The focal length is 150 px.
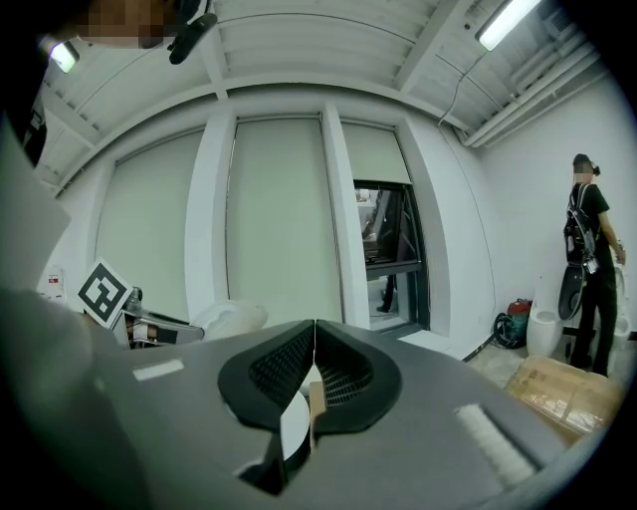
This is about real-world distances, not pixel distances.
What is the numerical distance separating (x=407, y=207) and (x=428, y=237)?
0.363 metres

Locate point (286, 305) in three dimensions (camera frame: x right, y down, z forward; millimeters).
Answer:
(-202, 365, 950)

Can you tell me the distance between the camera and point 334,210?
104.2 cm

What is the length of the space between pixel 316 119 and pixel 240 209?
43.93 inches

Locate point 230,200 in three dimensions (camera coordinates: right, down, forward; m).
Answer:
(-0.628, -0.360, 0.979)

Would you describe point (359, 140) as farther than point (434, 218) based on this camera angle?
Yes

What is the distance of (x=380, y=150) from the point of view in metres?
1.238

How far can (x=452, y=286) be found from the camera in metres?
0.959

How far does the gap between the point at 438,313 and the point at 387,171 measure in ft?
4.439

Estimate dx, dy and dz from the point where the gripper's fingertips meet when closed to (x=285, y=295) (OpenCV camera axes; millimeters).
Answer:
(-201, 245, 850)

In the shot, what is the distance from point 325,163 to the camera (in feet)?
3.661

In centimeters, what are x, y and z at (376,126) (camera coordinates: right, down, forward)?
(63.3, -131.0, 125.6)

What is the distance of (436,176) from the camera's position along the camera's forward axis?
1067 millimetres

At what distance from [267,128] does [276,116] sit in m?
0.181

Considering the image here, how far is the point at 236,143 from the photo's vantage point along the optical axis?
1.037m

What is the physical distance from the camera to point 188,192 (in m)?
0.944

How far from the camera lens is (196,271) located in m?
0.763

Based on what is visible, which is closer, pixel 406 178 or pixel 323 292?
pixel 323 292

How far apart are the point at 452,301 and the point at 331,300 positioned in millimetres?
1009

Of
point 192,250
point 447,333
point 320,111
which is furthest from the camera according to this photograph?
point 320,111

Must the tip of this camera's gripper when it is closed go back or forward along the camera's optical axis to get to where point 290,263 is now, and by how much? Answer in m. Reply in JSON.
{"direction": "forward", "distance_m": 0.879}

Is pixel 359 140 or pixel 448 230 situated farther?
pixel 359 140

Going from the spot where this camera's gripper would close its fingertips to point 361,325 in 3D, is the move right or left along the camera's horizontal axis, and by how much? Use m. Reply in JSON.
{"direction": "right", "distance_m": 0.275}

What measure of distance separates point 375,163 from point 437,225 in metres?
0.765

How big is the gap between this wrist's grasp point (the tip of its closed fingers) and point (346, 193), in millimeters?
920

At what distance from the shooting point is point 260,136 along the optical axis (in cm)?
107.2

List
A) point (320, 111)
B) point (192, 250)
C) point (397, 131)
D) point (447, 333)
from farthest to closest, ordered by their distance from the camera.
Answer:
point (397, 131) → point (320, 111) → point (447, 333) → point (192, 250)
